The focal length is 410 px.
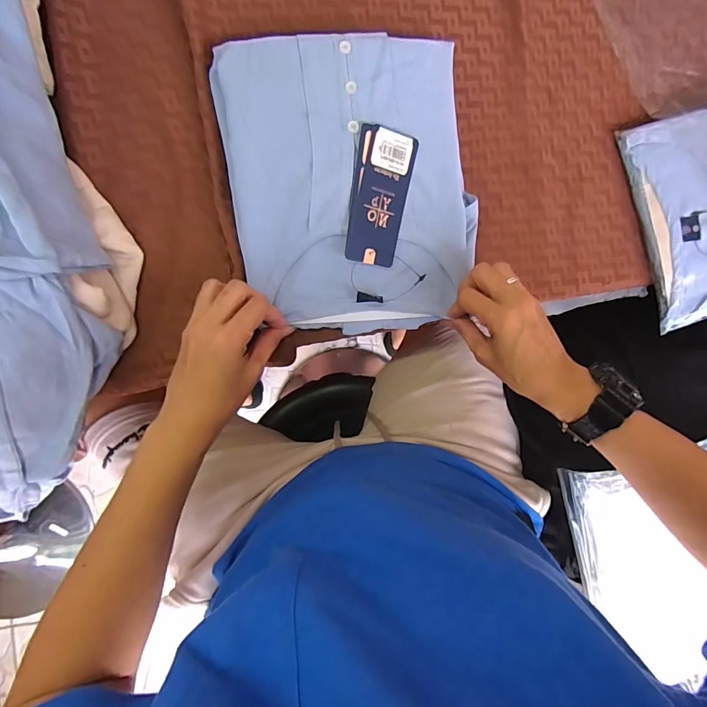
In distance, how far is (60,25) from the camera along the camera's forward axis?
393 mm

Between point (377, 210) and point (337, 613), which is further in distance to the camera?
point (377, 210)

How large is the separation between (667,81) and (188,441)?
1.967 ft

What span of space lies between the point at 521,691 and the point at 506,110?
481mm

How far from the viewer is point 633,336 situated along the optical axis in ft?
1.534

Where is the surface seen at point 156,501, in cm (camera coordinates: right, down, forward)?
(-14.8, 11.4, 32.3)

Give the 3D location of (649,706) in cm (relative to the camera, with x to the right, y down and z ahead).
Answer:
(12.3, 14.6, 15.4)

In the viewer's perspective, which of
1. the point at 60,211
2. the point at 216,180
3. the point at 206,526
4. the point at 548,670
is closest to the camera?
the point at 548,670

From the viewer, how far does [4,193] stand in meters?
0.305

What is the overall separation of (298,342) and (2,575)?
1065 millimetres

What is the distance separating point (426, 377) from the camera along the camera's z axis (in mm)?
516

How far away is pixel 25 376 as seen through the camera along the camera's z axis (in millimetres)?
338

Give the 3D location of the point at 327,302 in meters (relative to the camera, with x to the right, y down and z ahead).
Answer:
(-0.022, -0.047, 0.388)

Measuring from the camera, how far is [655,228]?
15.90 inches

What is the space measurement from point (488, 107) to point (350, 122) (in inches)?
6.16

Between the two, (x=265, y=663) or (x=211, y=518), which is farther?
(x=211, y=518)

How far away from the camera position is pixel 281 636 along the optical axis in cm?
24.3

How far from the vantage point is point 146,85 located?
40.4 centimetres

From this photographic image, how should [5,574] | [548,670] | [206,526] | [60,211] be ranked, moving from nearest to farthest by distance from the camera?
1. [548,670]
2. [60,211]
3. [206,526]
4. [5,574]

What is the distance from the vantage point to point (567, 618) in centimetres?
19.7

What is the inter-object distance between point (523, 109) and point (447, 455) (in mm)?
383

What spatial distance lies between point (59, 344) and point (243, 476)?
0.225m
